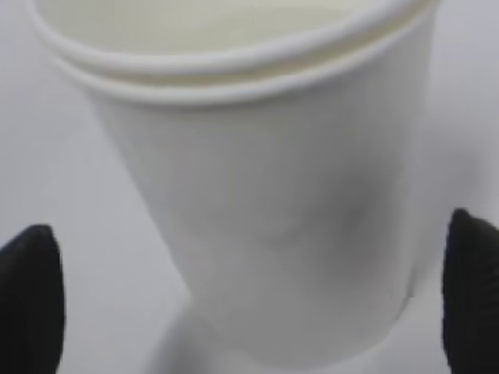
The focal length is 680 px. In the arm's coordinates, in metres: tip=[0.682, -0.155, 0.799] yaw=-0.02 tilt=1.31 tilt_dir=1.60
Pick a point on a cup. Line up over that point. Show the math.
Cup: at (256, 157)
Going straight down, the gripper lands at: (252, 260)
Error right in the image: about 0.004 m
Error up in the image: about 0.002 m
Image right, in the arm's axes = (cos(yaw), sin(yaw)) = (cos(-0.02), sin(-0.02)) = (1.000, -0.020)
Image up, in the arm's axes = (-sin(yaw), cos(yaw)) = (0.020, 1.000)
Move = error right * image right + error up * image up = 0.004 * (1.000, -0.020) + 0.002 * (0.020, 1.000) = (0.004, 0.002) m
Goal = tip + move = (0.682, -0.155) + (0.004, 0.002) = (0.686, -0.153) m
Length of the move = sqrt(0.004^2 + 0.002^2) = 0.004 m
Lined up already (within 0.02 m)? 0.004 < 0.02, so yes
